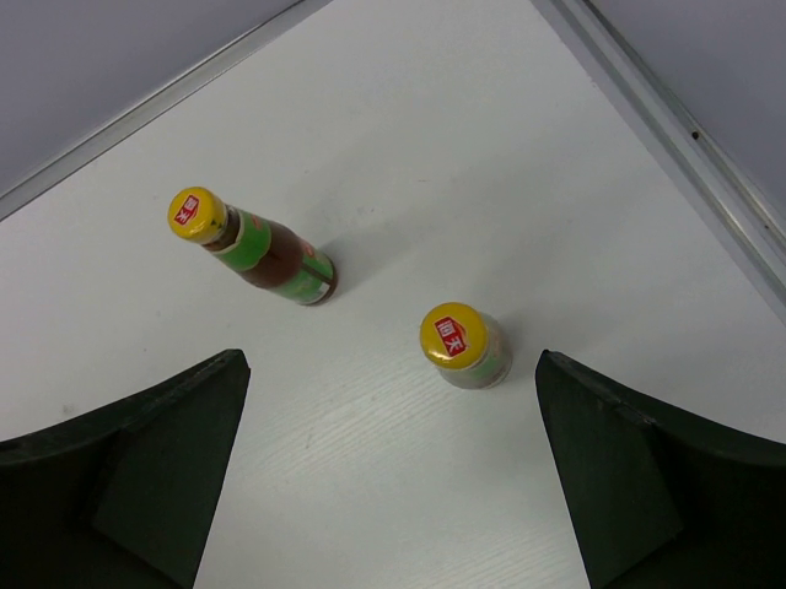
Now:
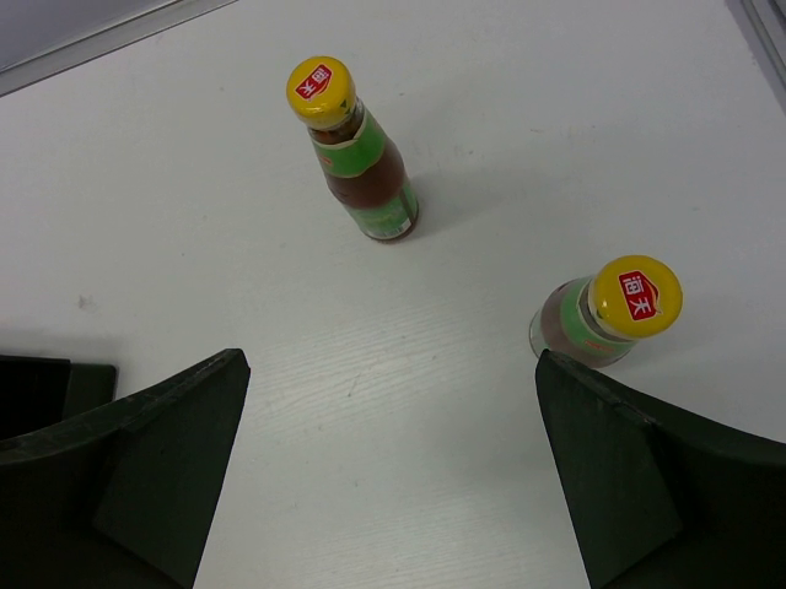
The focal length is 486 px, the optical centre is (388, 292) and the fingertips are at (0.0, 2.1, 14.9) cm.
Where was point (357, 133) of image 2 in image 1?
[238, 236]
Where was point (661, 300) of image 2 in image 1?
[469, 336]
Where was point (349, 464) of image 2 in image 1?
[318, 509]
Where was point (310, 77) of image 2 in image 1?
[183, 207]
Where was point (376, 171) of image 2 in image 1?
[273, 256]
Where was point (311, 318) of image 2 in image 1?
[263, 385]
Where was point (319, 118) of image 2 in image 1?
[198, 236]
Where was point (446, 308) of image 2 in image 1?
[375, 352]
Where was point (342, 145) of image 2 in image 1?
[228, 249]
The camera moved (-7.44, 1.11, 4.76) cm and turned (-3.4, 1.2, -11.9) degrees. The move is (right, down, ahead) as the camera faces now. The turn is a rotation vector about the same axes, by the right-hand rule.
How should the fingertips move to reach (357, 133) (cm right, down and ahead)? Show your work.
Same point in image 1: (238, 236)
Lens distortion: small
With the camera's turn undone = (238, 236) rotated by (3.4, -1.2, 11.9) degrees = (243, 175)
Parallax in x = 243 - 357 = -114 px
Pixels from centre = 243 - 388 = -145 px
Depth = (focal length · move right - pixels from centre · move ahead) / parallax = (486 · (-7.44) - (-145) · 4.76) / (-114) = (-3615.84 - (-690.2)) / (-114) = -2925.64 / (-114) = 25.7 cm
Right of the camera = (x - centre x) · depth / focal length = (357 - 388) · 25.7 / 486 = -1.6 cm
Down from the camera = (y - centre y) · depth / focal length = (133 - 292) · 25.7 / 486 = -8.4 cm
Offset = (right, down, depth) - fingertips = (-1.6, -8.4, 25.7) - (0.0, 2.1, 14.9) = (-1.6, -10.5, 10.8) cm
If I closed now, would that point be between the fingertips? no
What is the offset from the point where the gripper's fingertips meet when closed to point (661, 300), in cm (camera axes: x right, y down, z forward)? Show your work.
Same point in image 1: (469, 336)
Lens distortion: small
With the camera's turn undone = (469, 336) rotated by (3.4, -1.2, 11.9) degrees = (451, 322)
Parallax in x = 451 - 661 = -210 px
Pixels from centre = 451 - 388 = 63 px
Depth = (focal length · move right - pixels from centre · move ahead) / parallax = (486 · (-7.44) - 63 · 4.76) / (-210) = (-3615.84 - 299.88) / (-210) = -3915.72 / (-210) = 18.6 cm
Right of the camera = (x - centre x) · depth / focal length = (661 - 388) · 18.6 / 486 = 10.4 cm
Down from the camera = (y - centre y) · depth / focal length = (300 - 292) · 18.6 / 486 = 0.3 cm
Offset = (right, down, depth) - fingertips = (10.4, 0.3, 18.6) - (0.0, 2.1, 14.9) = (10.4, -1.8, 3.7) cm
If I closed now, would that point be between the fingertips? no
